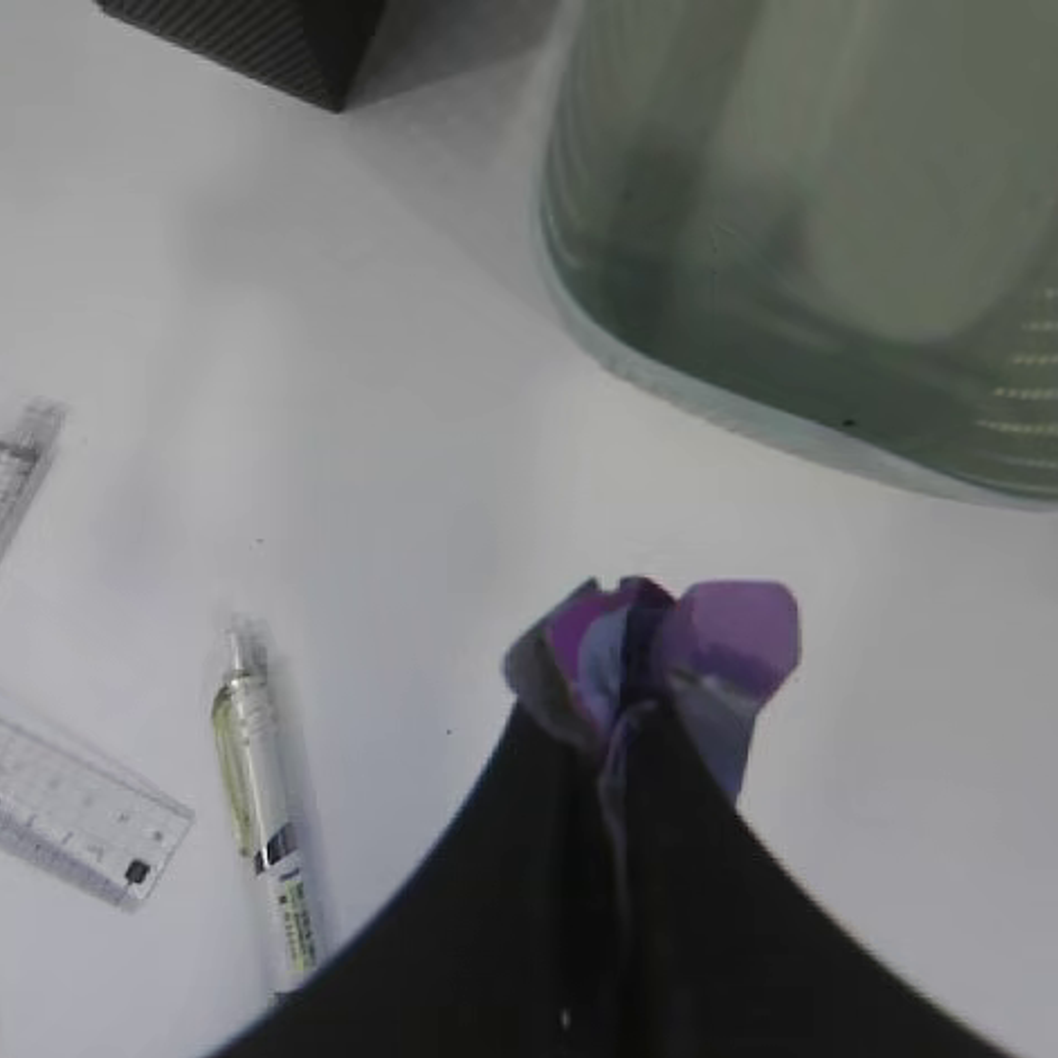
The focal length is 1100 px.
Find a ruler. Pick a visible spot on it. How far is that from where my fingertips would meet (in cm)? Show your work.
Where the fingertips would meet: pixel (584, 727), depth: about 12.1 cm
Ruler: pixel (79, 818), depth: about 29.3 cm
Forward = object depth - fingertip depth = 29.3 - 12.1 = 17.2 cm
Right of the fingertips: about -13.5 cm
Down from the fingertips: about 6.0 cm
Distance = sqrt(forward^2 + right^2 + down^2) = sqrt(17.2^2 + (-13.5)^2 + 6.0^2) = 22.7 cm
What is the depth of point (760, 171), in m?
0.32
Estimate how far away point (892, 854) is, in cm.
31.1
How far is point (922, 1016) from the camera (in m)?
0.07
